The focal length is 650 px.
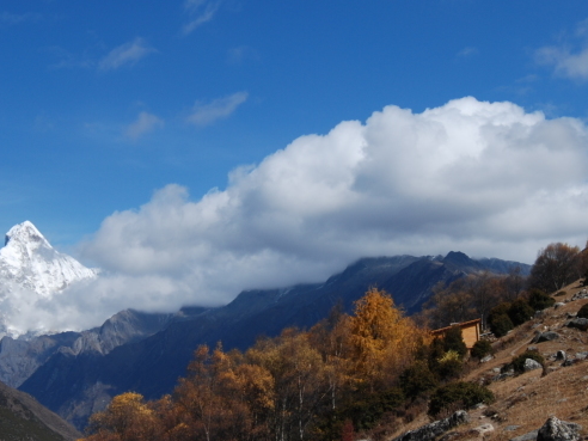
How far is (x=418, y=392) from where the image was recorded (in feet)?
172

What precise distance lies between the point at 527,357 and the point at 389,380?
22.9 m

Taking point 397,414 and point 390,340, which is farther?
point 390,340

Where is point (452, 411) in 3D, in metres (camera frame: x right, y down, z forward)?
(8.77, 10.74, 36.18)

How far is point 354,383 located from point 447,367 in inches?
595

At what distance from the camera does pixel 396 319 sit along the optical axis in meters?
79.6

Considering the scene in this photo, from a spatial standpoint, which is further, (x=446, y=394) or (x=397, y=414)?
(x=397, y=414)

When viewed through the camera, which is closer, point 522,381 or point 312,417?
point 522,381

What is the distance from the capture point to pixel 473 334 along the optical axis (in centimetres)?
7824

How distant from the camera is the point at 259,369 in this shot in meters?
68.1

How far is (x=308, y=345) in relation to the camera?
249ft

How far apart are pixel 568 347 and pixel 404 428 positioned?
16782 mm

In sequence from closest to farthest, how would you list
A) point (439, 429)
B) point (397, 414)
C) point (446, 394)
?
point (439, 429)
point (446, 394)
point (397, 414)

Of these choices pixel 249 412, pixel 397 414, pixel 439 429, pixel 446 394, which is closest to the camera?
pixel 439 429

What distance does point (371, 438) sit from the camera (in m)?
42.3

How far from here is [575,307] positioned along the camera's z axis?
61.7 meters

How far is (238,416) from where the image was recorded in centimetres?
6916

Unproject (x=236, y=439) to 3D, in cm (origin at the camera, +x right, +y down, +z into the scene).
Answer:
(-633, 2381, 6925)

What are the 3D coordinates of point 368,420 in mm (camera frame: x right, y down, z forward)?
(5686, 15472, 49697)

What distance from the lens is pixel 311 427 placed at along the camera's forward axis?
67.8 metres

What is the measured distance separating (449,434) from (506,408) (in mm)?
3796

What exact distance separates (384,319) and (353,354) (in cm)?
577

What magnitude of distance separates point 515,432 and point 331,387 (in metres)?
46.0
